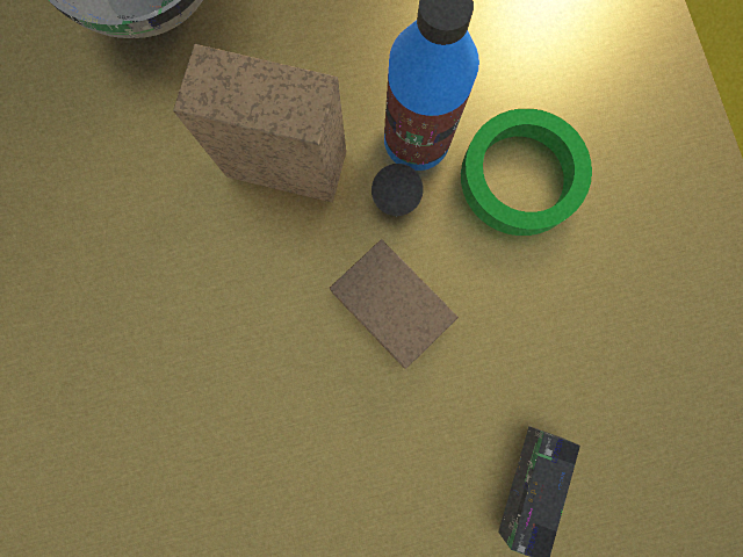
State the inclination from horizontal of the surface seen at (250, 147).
90 degrees

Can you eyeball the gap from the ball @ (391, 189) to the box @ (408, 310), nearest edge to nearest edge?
1.0in

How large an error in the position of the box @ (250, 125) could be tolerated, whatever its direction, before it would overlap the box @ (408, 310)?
2.3in

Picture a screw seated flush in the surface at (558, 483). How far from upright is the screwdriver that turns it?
0 degrees

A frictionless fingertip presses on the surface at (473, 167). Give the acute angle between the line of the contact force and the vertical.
0 degrees

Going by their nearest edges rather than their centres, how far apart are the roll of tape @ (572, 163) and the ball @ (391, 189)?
1.5in

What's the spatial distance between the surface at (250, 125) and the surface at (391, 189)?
4.9in

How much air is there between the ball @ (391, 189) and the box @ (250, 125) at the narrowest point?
1.2in

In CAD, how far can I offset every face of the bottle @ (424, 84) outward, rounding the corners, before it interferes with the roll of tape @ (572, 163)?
0.6in

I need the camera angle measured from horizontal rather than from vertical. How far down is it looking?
82 degrees

